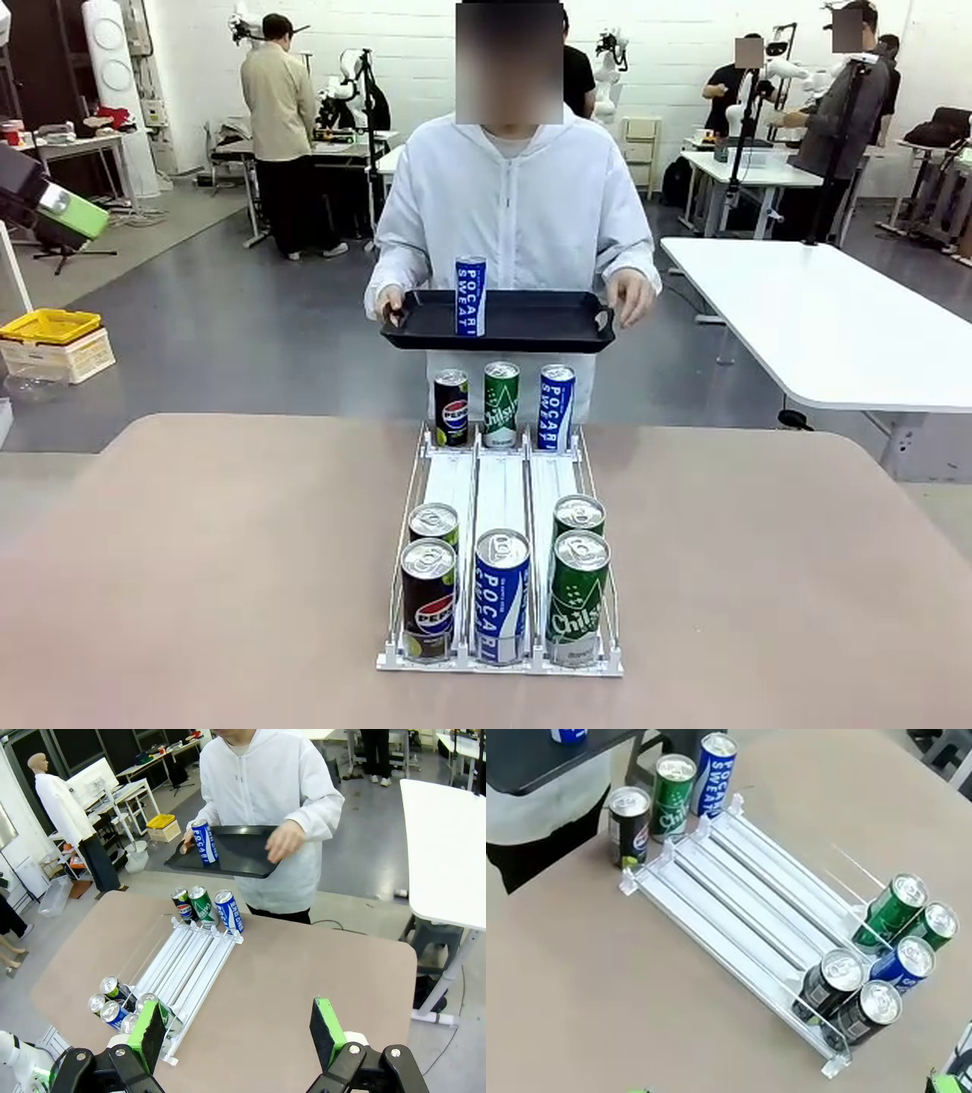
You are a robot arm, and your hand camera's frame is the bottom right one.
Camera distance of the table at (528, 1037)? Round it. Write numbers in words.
Fifty-three centimetres
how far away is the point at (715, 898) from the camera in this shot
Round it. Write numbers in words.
Sixty-seven centimetres
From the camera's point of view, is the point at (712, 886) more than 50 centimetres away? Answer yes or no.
Yes
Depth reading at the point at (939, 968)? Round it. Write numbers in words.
Seventy centimetres
